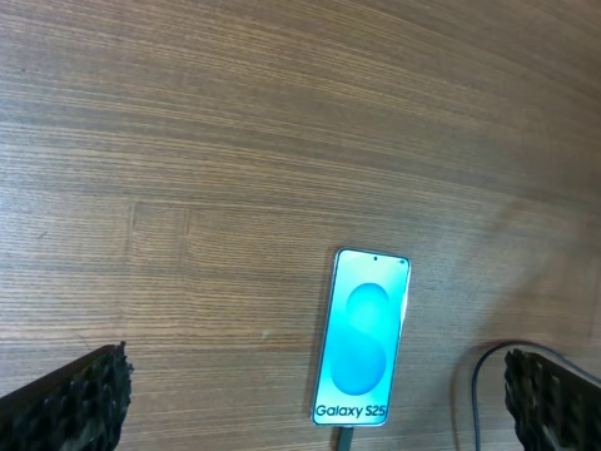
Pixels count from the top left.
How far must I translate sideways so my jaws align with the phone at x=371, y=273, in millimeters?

38 right

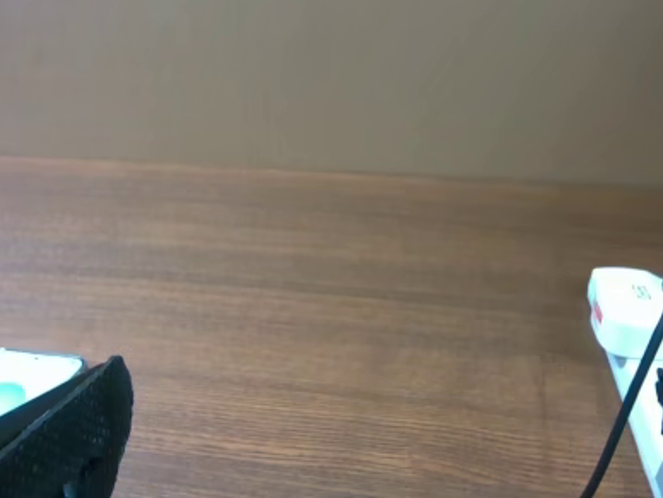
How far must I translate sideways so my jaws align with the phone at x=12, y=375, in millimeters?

239 left

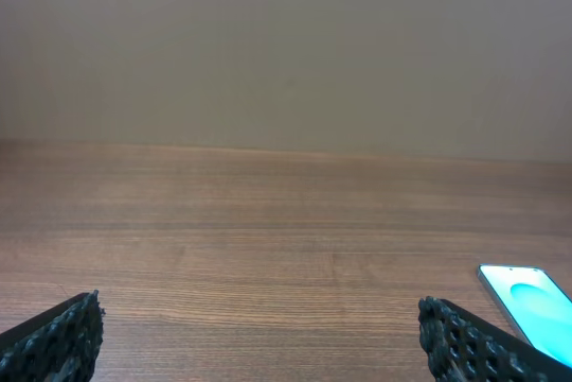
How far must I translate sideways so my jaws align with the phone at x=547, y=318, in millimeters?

257 right

